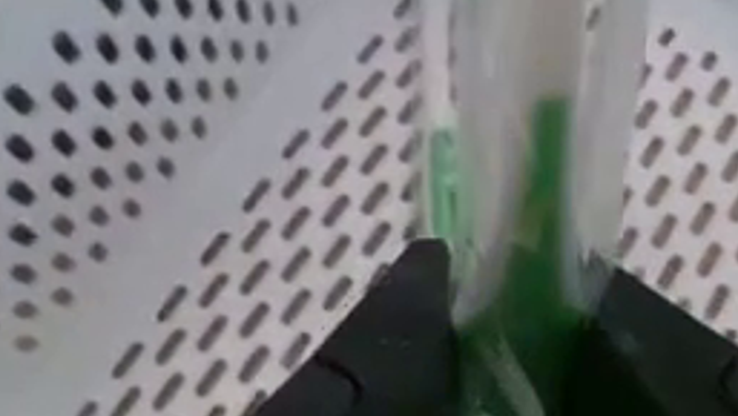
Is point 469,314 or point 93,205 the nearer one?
point 469,314

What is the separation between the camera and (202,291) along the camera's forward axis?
0.20 m

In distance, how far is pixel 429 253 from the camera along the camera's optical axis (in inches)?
3.98

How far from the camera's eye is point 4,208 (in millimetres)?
157

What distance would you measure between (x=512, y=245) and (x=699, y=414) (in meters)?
0.02

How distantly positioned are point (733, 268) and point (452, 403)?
0.14 meters

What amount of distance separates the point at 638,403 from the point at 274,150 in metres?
0.15

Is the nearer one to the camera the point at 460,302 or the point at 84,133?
the point at 460,302

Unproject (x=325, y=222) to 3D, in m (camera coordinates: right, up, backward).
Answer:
(-0.009, -0.003, -0.206)

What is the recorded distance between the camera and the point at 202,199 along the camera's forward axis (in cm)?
20.6

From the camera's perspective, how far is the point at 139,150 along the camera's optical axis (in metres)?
0.18

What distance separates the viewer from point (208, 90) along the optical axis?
0.635 ft

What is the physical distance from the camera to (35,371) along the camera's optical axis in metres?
0.19

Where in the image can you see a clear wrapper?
[524, 27]

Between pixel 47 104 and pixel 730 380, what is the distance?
0.386 ft

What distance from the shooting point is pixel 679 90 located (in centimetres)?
21.0

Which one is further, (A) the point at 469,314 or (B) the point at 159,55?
(B) the point at 159,55

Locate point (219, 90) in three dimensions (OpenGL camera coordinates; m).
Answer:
(-0.032, 0.025, -0.197)
